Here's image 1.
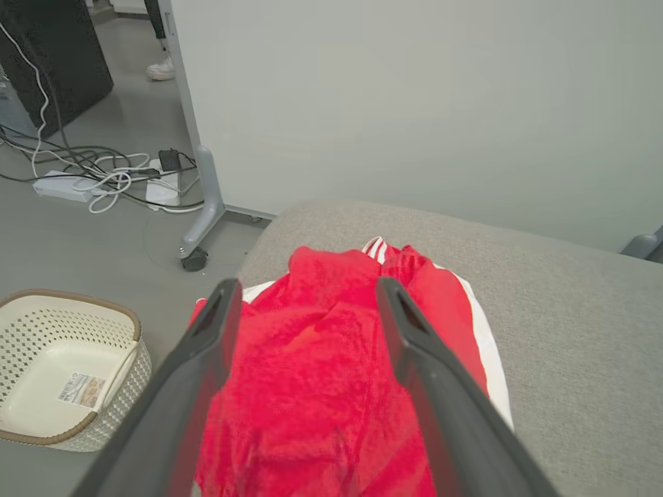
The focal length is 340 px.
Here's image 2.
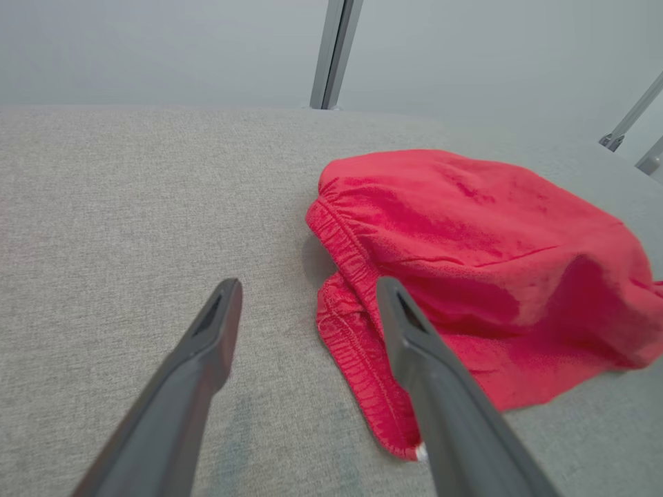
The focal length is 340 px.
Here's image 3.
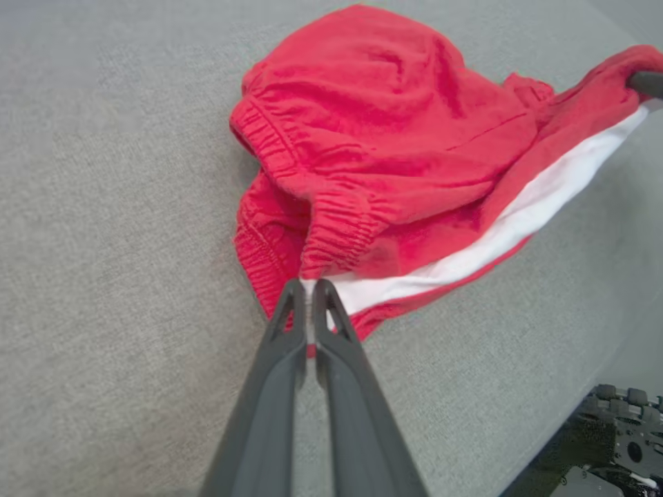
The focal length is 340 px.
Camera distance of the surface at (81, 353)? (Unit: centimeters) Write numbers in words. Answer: Fifteen centimetres
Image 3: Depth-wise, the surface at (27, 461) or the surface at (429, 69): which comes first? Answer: The surface at (27, 461)
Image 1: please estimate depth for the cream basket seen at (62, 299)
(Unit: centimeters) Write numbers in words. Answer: Fifty-nine centimetres
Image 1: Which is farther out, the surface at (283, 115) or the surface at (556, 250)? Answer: The surface at (283, 115)
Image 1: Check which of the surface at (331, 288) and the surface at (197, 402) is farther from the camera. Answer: The surface at (331, 288)
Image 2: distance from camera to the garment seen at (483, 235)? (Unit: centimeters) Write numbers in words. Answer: Eighteen centimetres
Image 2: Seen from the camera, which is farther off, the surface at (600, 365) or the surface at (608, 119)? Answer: The surface at (608, 119)
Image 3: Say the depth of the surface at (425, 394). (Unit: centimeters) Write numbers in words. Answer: Nineteen centimetres
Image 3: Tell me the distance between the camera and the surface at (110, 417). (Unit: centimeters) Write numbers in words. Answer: Fourteen centimetres
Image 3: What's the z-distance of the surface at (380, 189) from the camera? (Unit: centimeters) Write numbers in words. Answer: Sixteen centimetres
